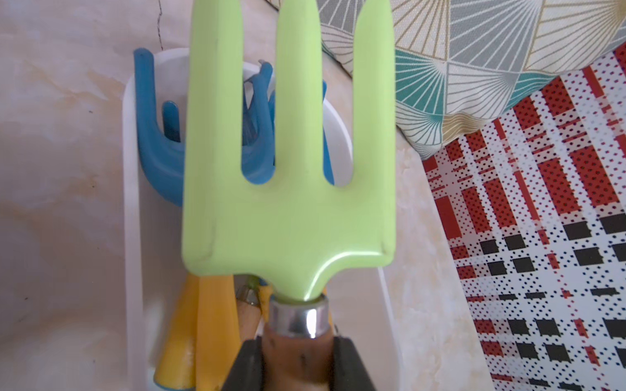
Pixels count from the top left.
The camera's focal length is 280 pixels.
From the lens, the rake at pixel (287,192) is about 3.2 in away.
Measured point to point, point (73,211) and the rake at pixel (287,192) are 6.2 in apart.
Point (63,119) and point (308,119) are 7.2 in apart.
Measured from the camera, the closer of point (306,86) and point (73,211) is point (306,86).
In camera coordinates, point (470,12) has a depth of 10.2 in.
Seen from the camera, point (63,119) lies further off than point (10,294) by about 1.4 in.
